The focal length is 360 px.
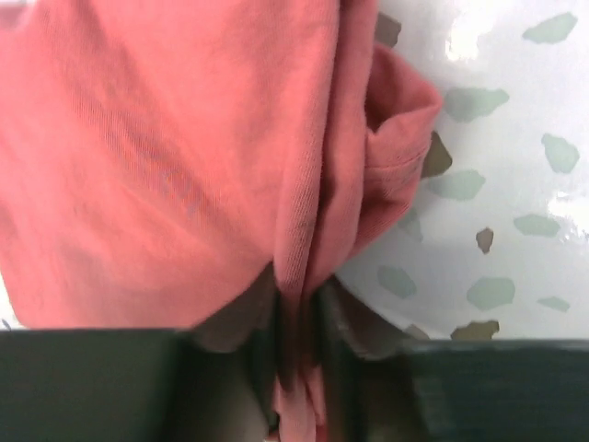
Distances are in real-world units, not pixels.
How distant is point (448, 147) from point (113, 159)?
0.415 ft

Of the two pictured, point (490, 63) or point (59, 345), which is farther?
point (490, 63)

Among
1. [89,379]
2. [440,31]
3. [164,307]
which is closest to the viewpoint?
[89,379]

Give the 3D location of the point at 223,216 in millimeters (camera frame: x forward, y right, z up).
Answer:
(137, -30, 4)

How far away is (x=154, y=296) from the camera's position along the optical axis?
163mm

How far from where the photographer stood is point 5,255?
0.207m

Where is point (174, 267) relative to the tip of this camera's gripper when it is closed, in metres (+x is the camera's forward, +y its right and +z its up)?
(0.004, -0.053, 0.001)

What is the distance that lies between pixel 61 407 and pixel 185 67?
11.8 centimetres

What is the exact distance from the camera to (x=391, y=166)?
10.5 centimetres

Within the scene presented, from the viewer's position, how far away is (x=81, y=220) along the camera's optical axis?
0.547ft

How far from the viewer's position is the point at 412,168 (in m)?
0.108

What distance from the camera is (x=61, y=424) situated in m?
0.029

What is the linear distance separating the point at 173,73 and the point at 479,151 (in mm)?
105

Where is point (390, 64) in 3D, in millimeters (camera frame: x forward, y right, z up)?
(104, 26, 47)

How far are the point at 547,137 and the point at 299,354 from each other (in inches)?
3.83

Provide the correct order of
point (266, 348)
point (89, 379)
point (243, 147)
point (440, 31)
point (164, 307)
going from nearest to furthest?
point (89, 379) < point (266, 348) < point (440, 31) < point (243, 147) < point (164, 307)

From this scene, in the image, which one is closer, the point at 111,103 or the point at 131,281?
the point at 111,103

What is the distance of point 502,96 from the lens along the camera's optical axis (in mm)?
100

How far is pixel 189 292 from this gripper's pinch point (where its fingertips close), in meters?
0.049

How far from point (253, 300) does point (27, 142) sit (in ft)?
0.488

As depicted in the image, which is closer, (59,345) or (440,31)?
(59,345)

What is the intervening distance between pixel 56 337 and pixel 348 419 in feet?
0.164

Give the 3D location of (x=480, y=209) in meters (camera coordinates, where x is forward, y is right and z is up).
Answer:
(0.113, 0.056, 0.005)

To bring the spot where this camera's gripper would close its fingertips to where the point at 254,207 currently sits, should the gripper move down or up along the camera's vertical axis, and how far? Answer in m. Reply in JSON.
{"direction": "up", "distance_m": 0.025}

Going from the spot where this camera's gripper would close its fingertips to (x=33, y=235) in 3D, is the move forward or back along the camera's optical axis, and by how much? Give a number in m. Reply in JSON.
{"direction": "forward", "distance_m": 0.040}

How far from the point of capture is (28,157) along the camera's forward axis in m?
0.172

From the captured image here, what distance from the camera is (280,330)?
0.113m
